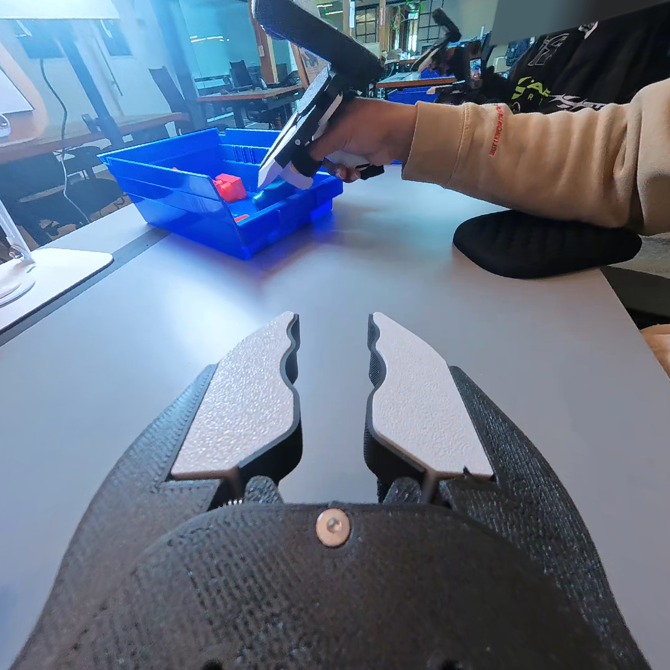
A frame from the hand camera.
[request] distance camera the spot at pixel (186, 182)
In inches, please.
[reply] 12.3 in
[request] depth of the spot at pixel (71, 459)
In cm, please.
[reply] 18.6 cm
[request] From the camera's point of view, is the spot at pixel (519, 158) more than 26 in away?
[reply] No
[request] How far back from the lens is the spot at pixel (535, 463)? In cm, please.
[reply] 6.5 cm
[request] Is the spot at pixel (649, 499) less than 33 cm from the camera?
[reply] Yes
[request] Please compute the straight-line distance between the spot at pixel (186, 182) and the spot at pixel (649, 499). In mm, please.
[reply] 447 mm
